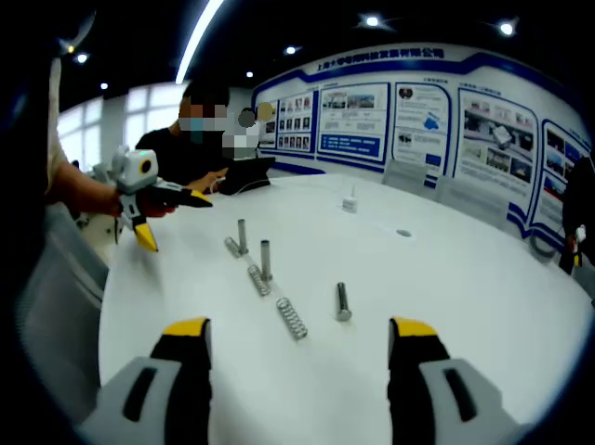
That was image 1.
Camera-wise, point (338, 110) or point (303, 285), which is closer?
point (303, 285)
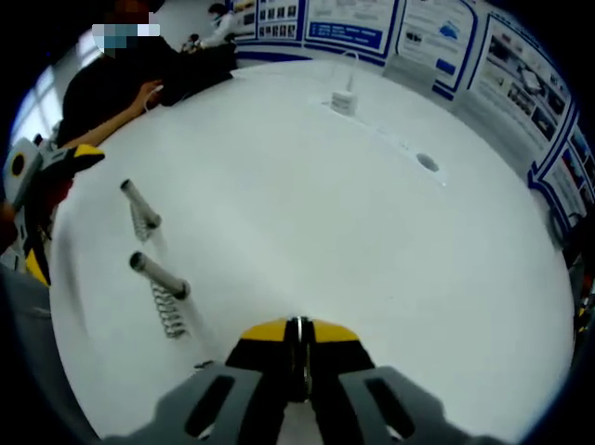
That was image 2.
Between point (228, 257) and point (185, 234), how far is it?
0.05 metres
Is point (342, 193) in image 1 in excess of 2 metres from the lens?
no
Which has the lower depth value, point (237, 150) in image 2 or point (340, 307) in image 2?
point (340, 307) in image 2
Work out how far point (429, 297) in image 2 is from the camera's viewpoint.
0.13 metres
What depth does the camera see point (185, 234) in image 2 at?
0.15 metres
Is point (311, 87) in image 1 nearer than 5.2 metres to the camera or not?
yes
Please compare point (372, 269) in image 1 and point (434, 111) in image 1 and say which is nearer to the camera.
point (372, 269) in image 1
